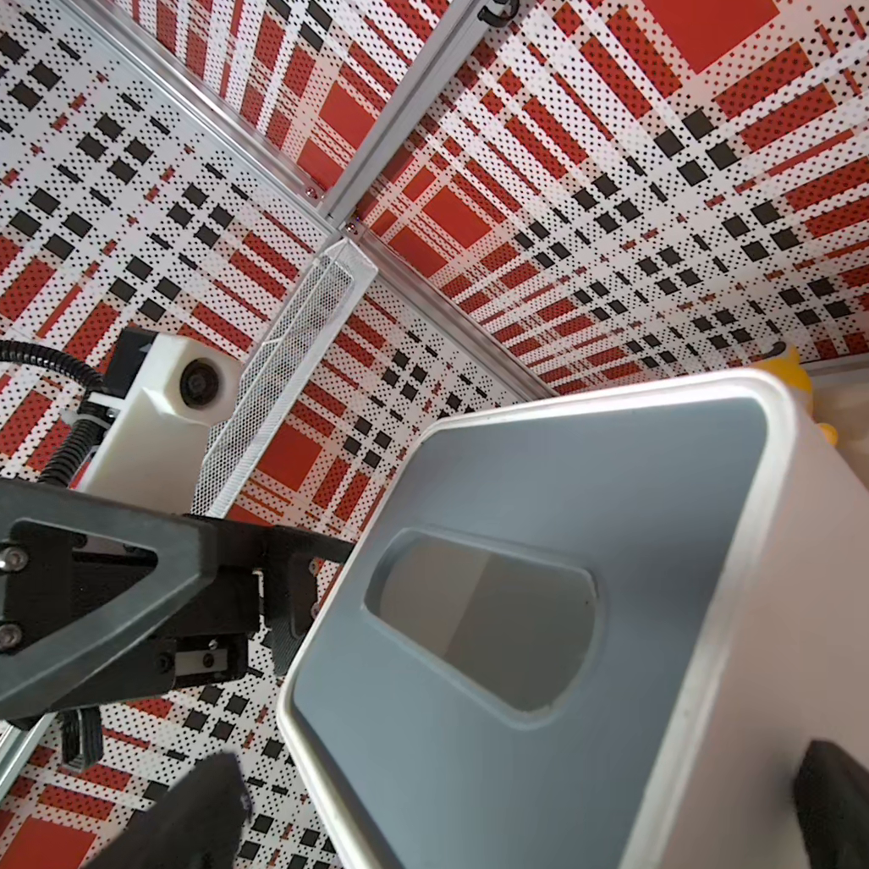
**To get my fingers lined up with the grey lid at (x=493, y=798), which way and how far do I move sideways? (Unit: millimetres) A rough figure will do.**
left: 3

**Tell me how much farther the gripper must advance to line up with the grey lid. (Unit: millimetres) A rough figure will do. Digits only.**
9

